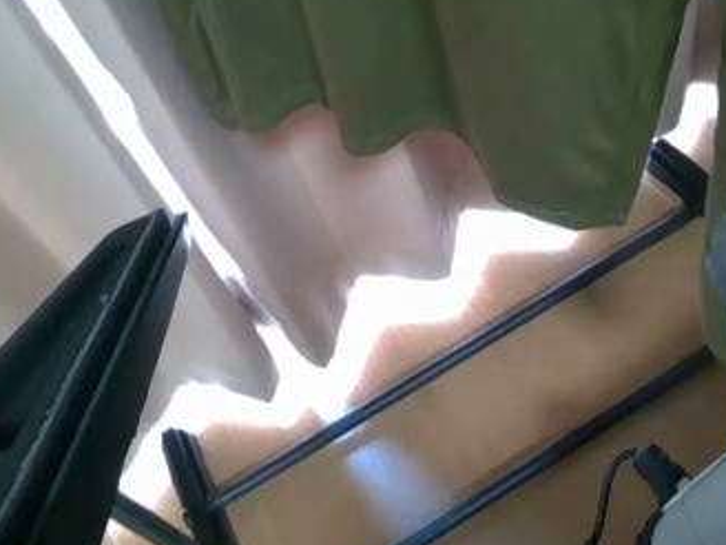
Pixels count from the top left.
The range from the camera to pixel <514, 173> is 47.0 cm.
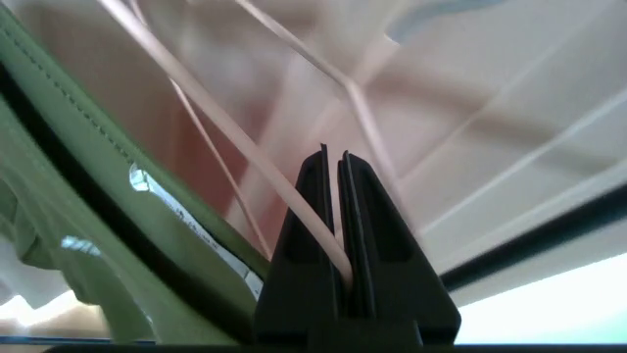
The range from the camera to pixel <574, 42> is 31.3 cm.
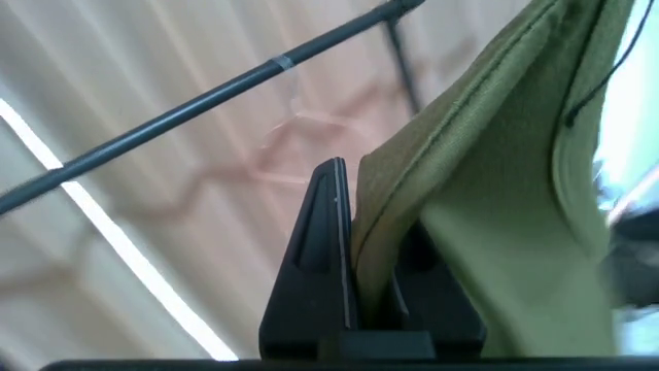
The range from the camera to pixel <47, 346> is 59.0 cm.
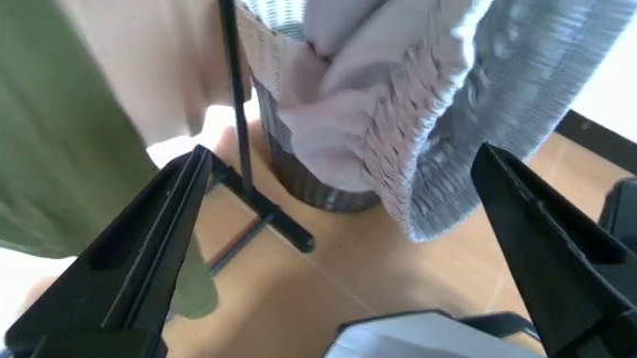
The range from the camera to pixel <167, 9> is 58.7 cm.
